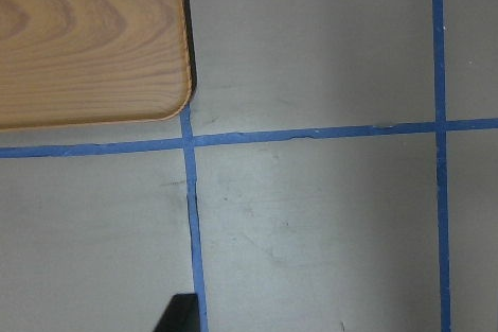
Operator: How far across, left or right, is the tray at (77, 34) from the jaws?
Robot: Roughly 226 mm to the left.
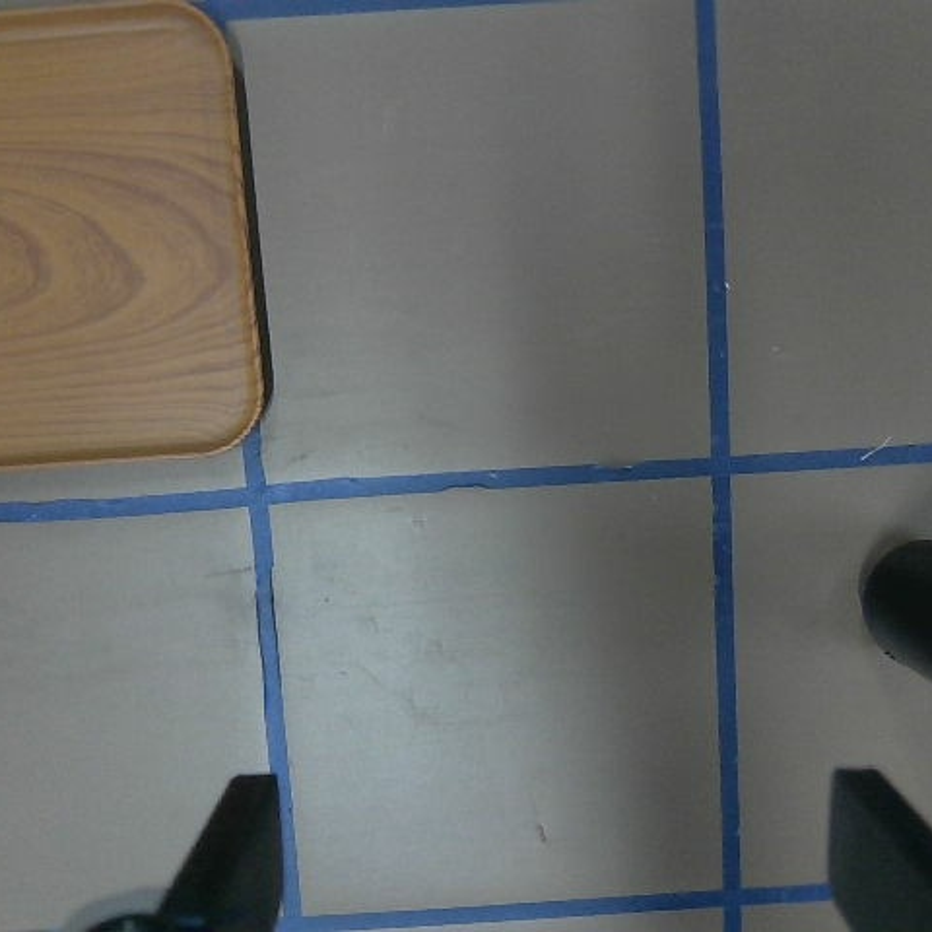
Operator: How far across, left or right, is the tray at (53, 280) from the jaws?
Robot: Roughly 227 mm to the left.
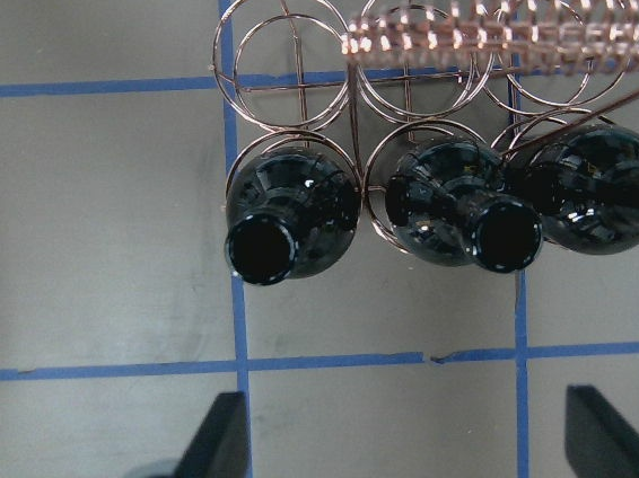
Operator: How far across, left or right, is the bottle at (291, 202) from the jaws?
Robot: Roughly 41 mm to the left.
